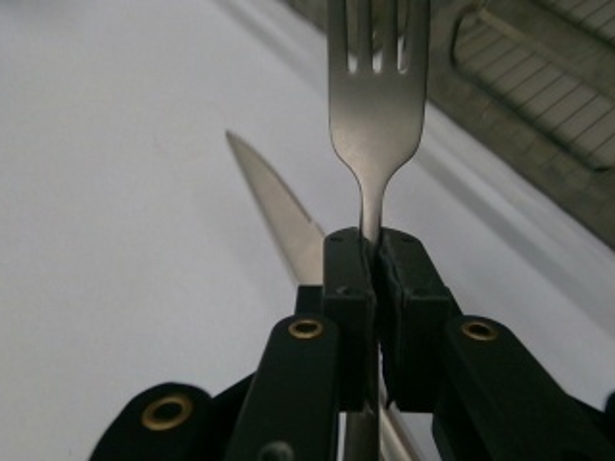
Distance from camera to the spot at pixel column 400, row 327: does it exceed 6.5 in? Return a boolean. False
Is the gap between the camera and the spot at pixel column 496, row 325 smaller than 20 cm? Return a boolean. True
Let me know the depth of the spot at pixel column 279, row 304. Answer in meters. About 0.177 m.
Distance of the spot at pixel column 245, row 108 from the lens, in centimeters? About 22.8 cm.
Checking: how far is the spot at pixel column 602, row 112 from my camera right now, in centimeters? About 13.6 cm.
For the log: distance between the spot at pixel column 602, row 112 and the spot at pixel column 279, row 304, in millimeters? About 138 mm.
